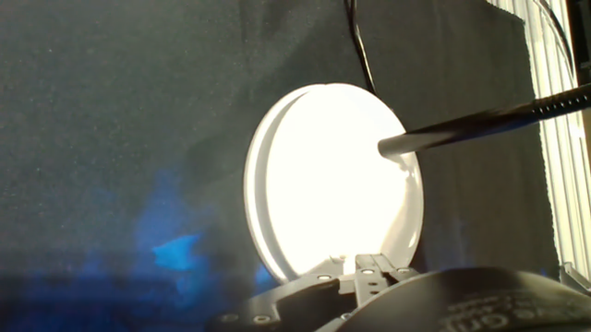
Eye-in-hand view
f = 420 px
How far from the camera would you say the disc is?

249 mm

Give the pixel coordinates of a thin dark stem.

(480, 124)

